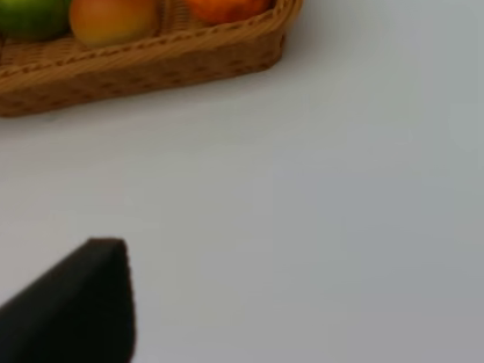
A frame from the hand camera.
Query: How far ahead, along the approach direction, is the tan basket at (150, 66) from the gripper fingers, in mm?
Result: Around 372 millimetres
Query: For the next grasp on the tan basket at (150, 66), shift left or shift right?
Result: Left
